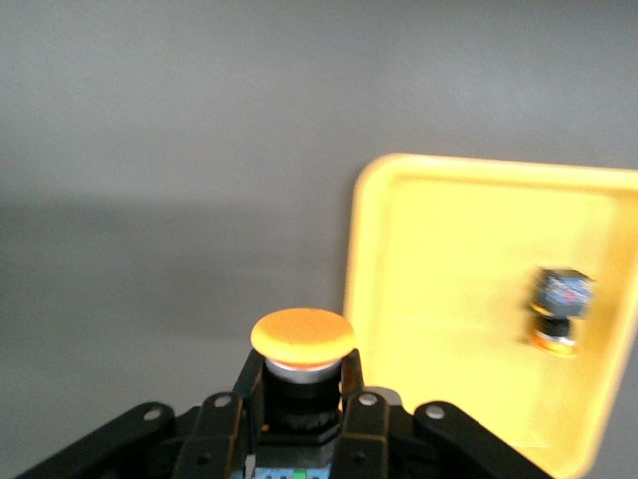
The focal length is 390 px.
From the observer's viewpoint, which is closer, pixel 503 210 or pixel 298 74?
pixel 298 74

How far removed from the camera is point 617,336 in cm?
36.0

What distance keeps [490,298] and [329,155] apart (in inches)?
8.38

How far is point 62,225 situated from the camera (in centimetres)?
38.2

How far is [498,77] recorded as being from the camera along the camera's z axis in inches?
12.85

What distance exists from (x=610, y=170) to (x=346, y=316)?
278 millimetres

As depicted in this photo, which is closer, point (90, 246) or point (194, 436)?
point (194, 436)

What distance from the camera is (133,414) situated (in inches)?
4.31

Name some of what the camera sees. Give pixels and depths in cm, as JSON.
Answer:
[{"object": "yellow-capped button", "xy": [301, 334], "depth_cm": 14.4}]

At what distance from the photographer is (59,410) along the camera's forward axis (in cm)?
44.6

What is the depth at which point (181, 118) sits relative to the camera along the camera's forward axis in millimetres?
348

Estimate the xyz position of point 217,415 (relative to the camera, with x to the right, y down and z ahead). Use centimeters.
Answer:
(-3.0, 5.0, 11.1)

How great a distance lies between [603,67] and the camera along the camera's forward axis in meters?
0.320

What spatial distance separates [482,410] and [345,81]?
1.215 ft

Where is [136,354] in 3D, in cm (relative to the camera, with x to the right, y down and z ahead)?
(-20.4, 12.5, 42.0)

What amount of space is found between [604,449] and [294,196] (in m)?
0.444

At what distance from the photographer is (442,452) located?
0.099m

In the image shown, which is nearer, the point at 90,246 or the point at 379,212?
the point at 379,212
